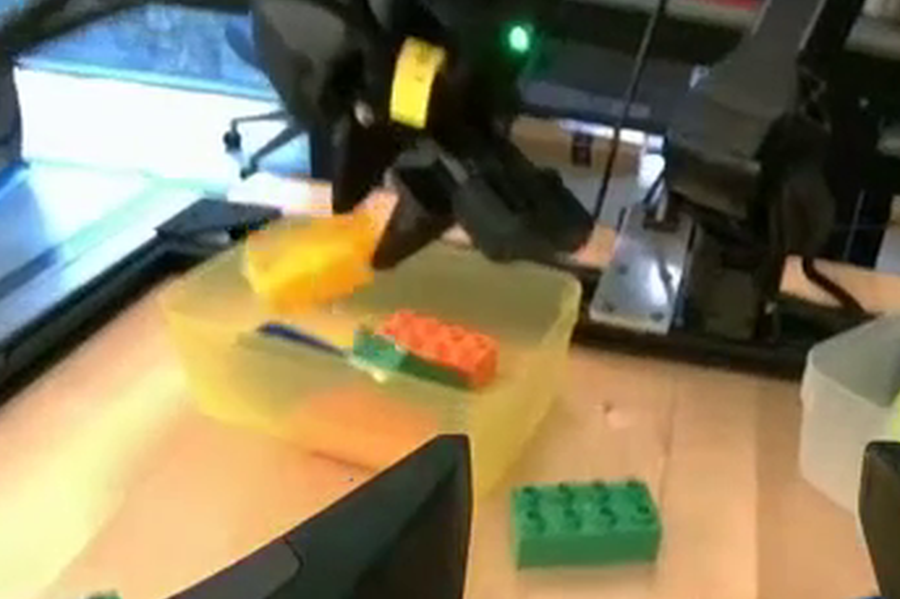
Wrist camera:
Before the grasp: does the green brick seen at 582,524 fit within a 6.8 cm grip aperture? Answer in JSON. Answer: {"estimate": true}
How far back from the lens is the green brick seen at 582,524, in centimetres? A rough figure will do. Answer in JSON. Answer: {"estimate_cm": 37}
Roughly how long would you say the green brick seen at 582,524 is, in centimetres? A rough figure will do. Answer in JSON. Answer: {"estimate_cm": 6}
